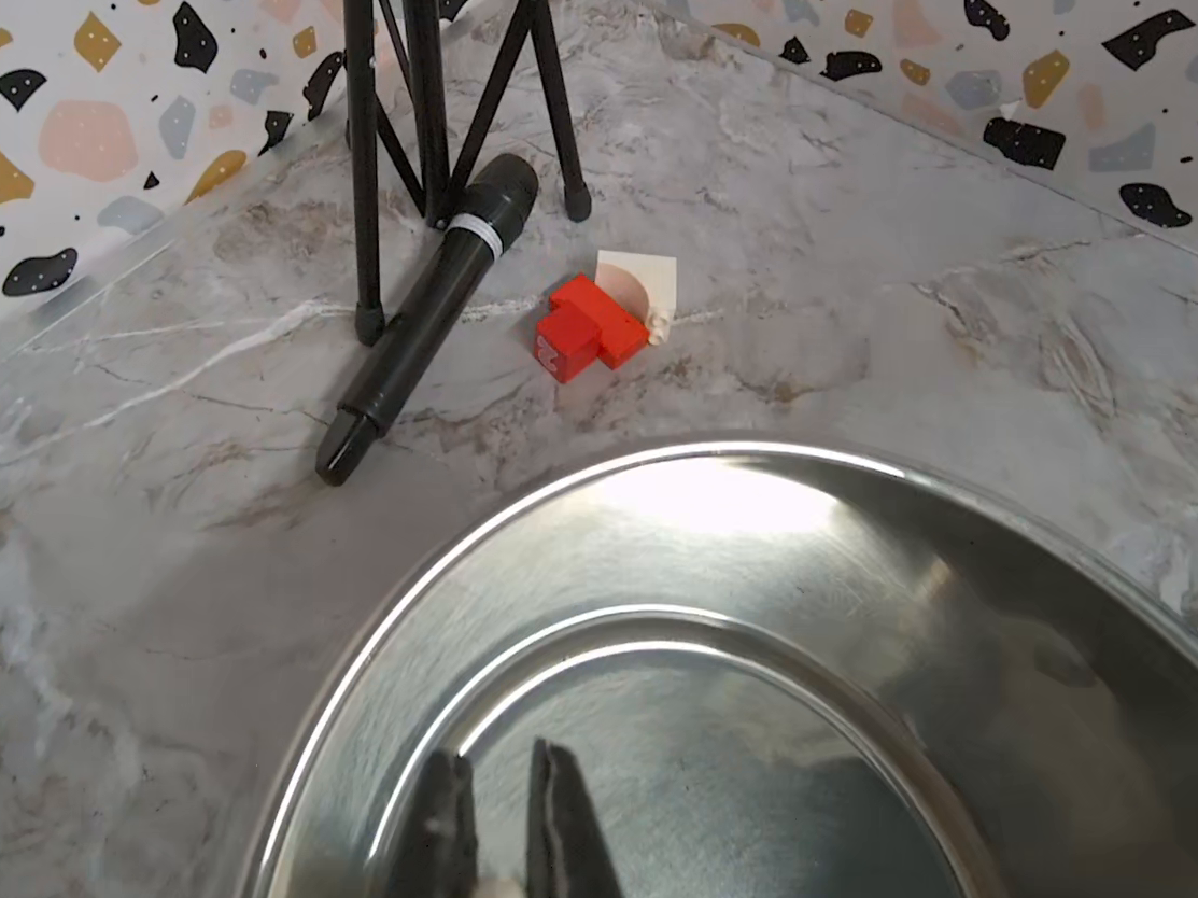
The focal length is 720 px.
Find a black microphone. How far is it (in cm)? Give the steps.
Pixel: (492, 213)
Edge pixels: (322, 478), (525, 160)
Size in the image = sqrt((525 - 322)^2 + (478 - 160)^2) = 377 px
True size: about 22.9 cm
Depth = focal length * true size / size in the image = 720 * 22.9 / 377 = 43.7 cm
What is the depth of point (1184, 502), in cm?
39.2
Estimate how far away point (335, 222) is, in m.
0.499
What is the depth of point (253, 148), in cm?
56.1
